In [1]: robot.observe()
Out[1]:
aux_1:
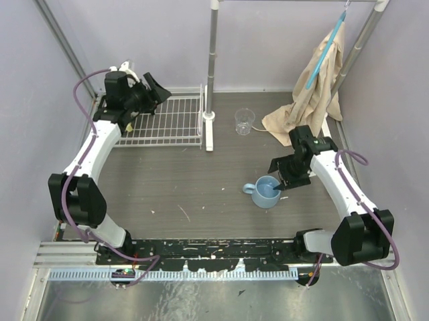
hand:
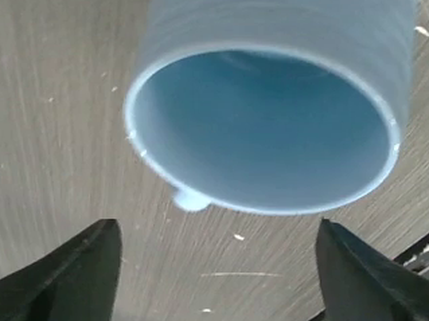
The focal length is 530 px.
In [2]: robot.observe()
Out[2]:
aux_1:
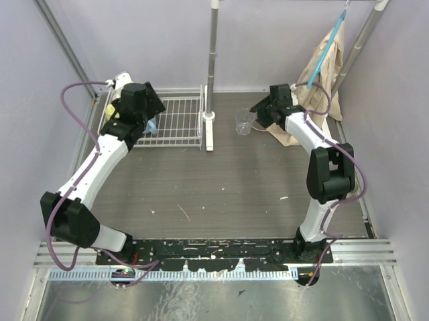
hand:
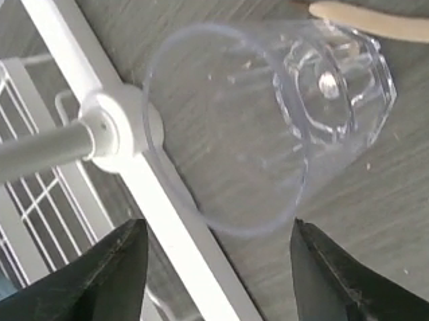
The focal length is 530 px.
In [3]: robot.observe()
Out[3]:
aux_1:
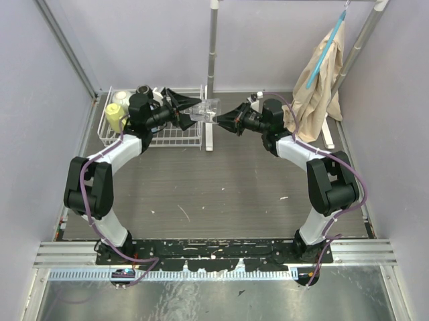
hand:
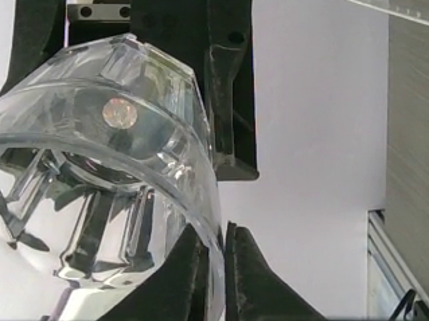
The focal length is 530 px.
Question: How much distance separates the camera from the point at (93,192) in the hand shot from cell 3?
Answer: Approximately 6.6 in.

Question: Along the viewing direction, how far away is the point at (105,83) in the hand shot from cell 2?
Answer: Approximately 14.2 in.

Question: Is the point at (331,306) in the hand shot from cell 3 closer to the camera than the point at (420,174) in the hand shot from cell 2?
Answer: No.

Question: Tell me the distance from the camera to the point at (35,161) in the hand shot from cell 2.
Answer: Approximately 12.3 in.

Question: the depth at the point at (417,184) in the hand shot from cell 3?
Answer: Approximately 25.0 in.

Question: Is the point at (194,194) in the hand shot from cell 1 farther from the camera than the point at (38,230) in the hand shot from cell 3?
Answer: Yes.

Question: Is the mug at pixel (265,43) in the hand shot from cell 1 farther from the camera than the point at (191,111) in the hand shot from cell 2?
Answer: No.

